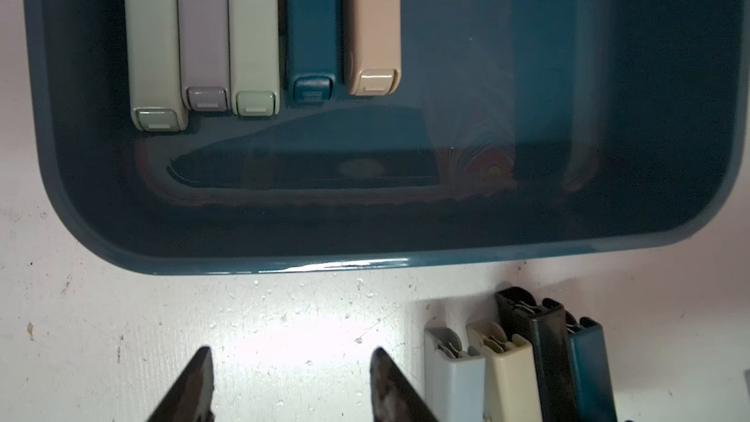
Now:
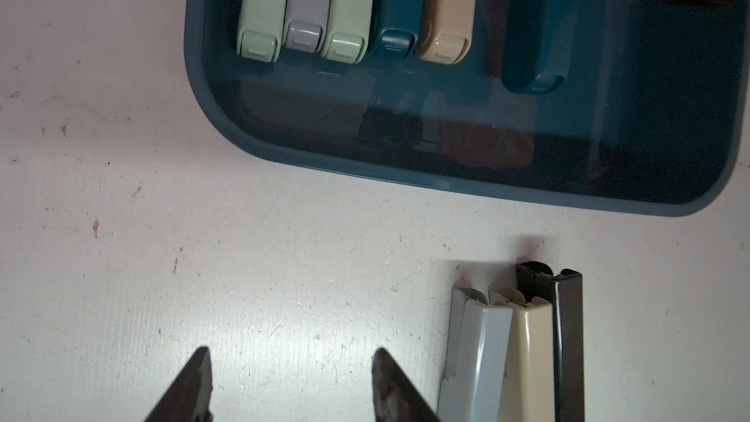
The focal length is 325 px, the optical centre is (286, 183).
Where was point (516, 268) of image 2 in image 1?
[495, 297]
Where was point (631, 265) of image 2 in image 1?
[634, 271]
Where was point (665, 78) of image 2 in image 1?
[653, 61]
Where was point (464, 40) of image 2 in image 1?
[393, 71]
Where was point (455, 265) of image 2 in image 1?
[425, 305]
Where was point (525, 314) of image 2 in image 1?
[500, 360]
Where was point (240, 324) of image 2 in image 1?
hidden
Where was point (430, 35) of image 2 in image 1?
[353, 68]
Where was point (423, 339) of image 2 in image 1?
hidden
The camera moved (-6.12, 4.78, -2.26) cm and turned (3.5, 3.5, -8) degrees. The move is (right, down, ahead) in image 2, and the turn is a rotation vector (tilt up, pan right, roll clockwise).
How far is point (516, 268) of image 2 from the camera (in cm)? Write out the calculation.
Same point in image 1: (495, 297)
Lens distortion: small
With the camera's turn undone = (495, 297) rotated by (-3.5, -3.5, 8) degrees = (454, 342)
Disparity in y = 342 − 268 = 74 px
Pixels from centre = 342 − 183 = 159 px
Depth = (focal length × move down − pixels from centre × move ahead) ÷ disparity = (325 × 4.78 − 159 × (-2.26)) ÷ 74 = (1553.5 − (-359.34)) ÷ 74 = 1912.84 ÷ 74 = 25.8 cm
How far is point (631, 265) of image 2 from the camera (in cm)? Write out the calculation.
Same point in image 1: (634, 271)
Lens distortion: small
With the camera's turn undone = (634, 271) rotated by (-3.5, -3.5, 8) degrees = (585, 332)
Disparity in y = 332 − 265 = 67 px
Pixels from centre = 332 − 183 = 149 px
Depth = (focal length × move down − pixels from centre × move ahead) ÷ disparity = (325 × 4.78 − 149 × (-2.26)) ÷ 67 = (1553.5 − (-336.74)) ÷ 67 = 1890.24 ÷ 67 = 28.2 cm
